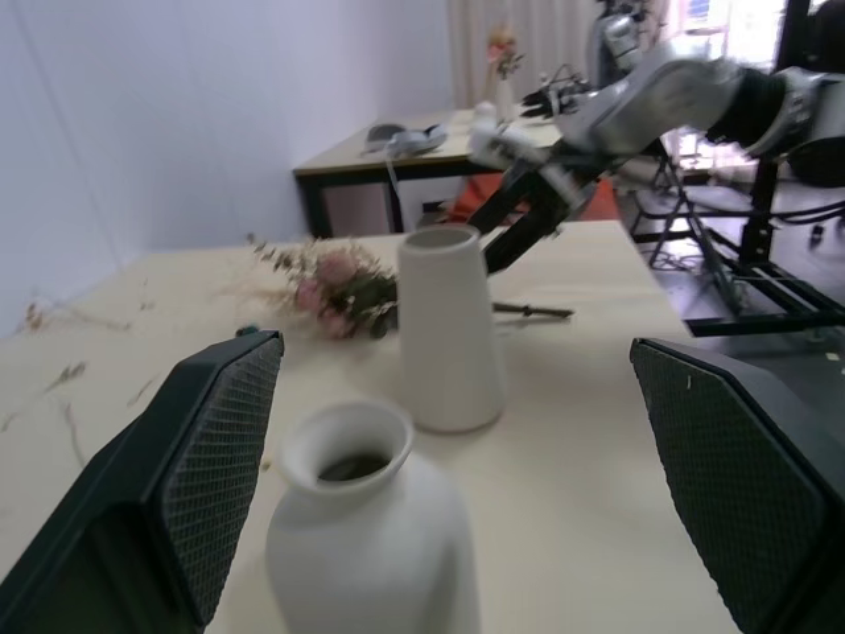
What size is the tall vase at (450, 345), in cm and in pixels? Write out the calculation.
Real size: about 14.8 cm
Endpoints: (437, 228), (460, 432)
Apparent size = sqrt((460 - 437)^2 + (432 - 228)^2) = 205 px
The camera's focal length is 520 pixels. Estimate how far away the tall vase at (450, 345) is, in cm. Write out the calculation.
Distance from the camera = focal length * real size / apparent size = 520 * 14.8 / 205 = 37.5 cm
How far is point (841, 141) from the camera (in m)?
0.38
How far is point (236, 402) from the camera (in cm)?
8.0
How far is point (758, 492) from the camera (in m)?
0.07
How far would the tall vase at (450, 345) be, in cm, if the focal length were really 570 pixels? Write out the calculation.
Distance from the camera = focal length * real size / apparent size = 570 * 14.8 / 205 = 41.2 cm
